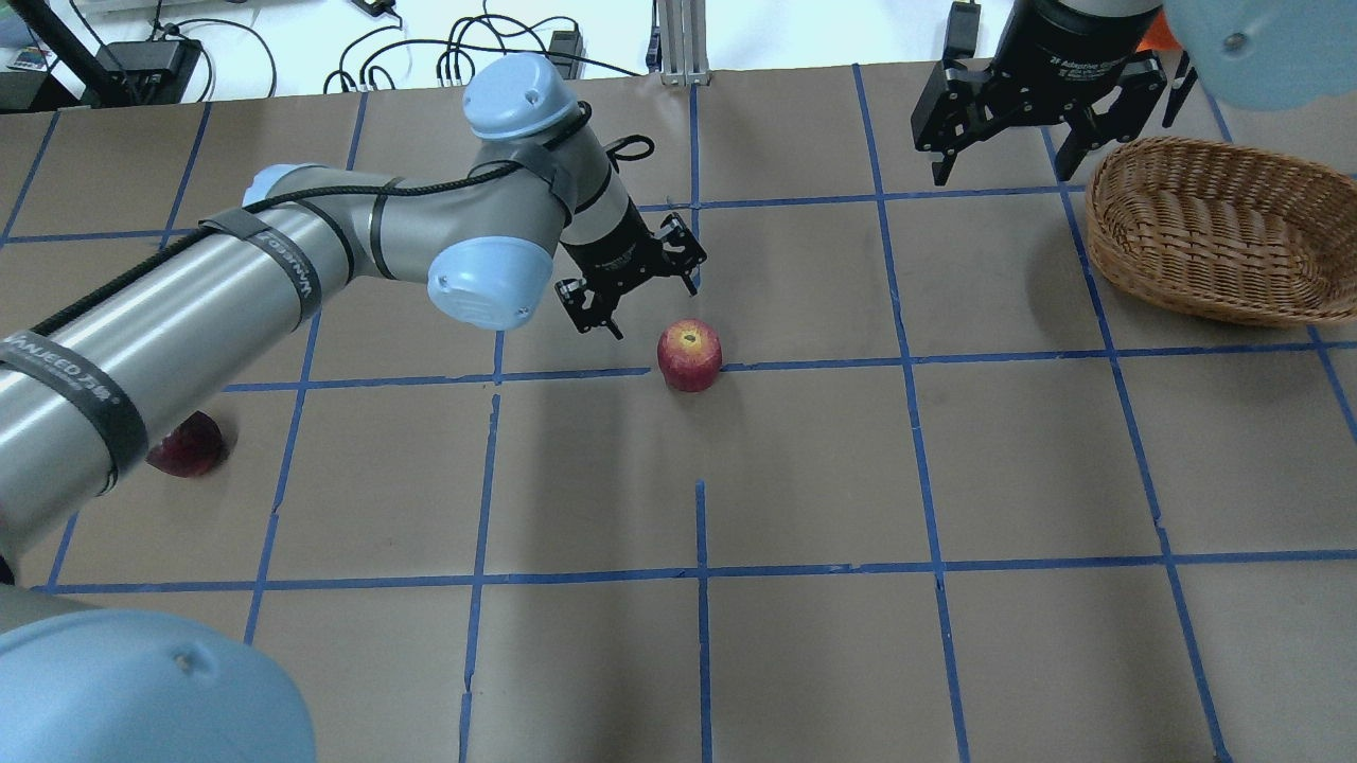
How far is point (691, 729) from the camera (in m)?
0.720
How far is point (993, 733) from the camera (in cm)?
71.2
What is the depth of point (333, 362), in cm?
91.1
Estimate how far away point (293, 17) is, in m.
1.294
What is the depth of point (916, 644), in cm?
74.5
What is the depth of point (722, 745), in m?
0.715
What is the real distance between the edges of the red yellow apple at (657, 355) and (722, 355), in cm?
7.3
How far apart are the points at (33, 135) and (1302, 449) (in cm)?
172.1
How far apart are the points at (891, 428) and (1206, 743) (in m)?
0.411
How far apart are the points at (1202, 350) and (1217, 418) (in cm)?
8.4
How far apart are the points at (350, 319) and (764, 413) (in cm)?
53.8
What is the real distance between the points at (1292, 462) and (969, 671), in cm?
43.0
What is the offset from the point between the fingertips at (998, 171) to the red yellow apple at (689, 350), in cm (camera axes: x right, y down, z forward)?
-23.3, 12.6, 26.4
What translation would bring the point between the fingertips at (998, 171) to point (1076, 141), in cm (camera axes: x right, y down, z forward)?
4.2, -1.2, -3.3
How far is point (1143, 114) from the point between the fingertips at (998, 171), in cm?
10.0
